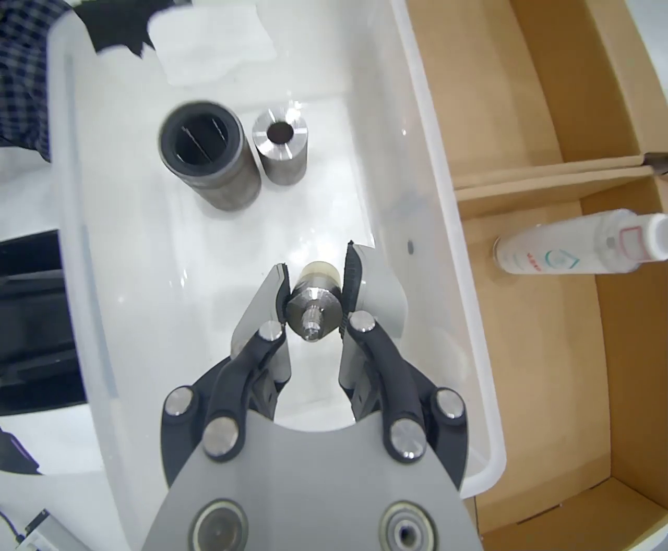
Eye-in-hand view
Estimate the actual length of the smaller steel bushing.
(A) 0.112 m
(B) 0.079 m
(C) 0.040 m
(D) 0.056 m
Answer: (D)
Ignore everything else; how wide is the smaller steel bushing?
(A) 0.036 m
(B) 0.019 m
Answer: (A)
